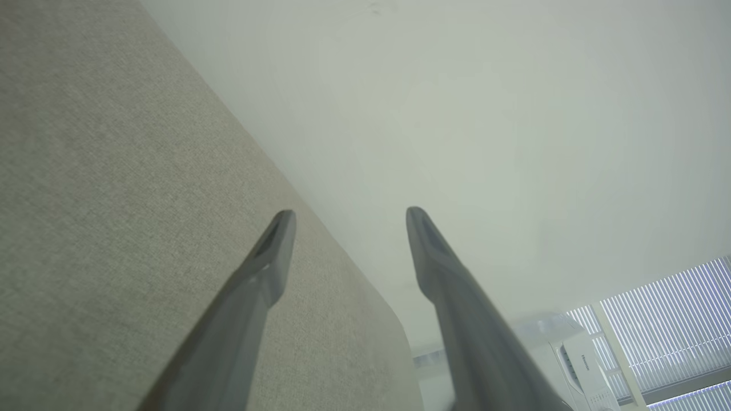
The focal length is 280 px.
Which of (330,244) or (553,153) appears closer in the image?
(330,244)

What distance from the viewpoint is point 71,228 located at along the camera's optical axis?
5.82 inches

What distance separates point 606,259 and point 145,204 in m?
1.290

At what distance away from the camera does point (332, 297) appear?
0.396 meters

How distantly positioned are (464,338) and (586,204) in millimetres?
974

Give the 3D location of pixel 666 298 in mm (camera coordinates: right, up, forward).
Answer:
(1184, -399, 1018)

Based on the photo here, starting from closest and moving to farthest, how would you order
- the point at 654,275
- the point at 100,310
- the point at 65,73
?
the point at 100,310, the point at 65,73, the point at 654,275

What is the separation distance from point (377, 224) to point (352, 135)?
26.6 cm

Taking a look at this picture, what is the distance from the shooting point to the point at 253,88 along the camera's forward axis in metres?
0.532

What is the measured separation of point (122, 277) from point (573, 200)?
3.201ft

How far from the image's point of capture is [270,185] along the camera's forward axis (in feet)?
1.265

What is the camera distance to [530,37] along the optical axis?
20.97 inches

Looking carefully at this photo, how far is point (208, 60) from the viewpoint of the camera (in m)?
0.496

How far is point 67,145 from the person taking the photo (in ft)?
0.535

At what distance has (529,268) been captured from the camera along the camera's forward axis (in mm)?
947

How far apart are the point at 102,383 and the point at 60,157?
13.0 centimetres

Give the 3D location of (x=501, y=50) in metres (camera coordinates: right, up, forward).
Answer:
(0.273, 0.290, 0.543)

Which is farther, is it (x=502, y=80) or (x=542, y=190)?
(x=542, y=190)

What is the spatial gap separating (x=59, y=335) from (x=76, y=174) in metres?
0.093

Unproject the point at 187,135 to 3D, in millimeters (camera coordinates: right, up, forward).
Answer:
(-173, 61, 270)

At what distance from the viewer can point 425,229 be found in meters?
0.092

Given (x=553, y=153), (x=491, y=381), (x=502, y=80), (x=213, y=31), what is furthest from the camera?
(x=553, y=153)

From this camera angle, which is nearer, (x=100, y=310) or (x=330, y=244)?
(x=100, y=310)
